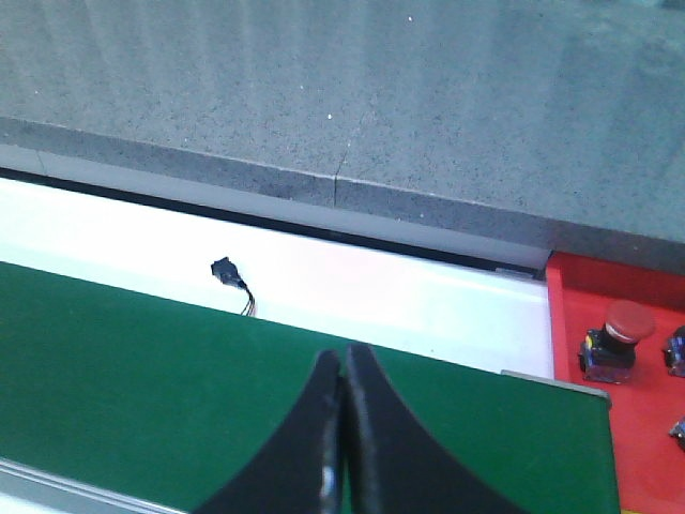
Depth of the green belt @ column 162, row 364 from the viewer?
37.9 cm.
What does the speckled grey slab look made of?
It looks like it's made of stone, such as granite.
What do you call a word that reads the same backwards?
A palindrome
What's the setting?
A conveyor beside a grey stone-like slab
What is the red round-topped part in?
The red tray
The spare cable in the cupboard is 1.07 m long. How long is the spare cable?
The spare cable is 1.07 m long.
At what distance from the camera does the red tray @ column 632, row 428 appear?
42.5 cm.
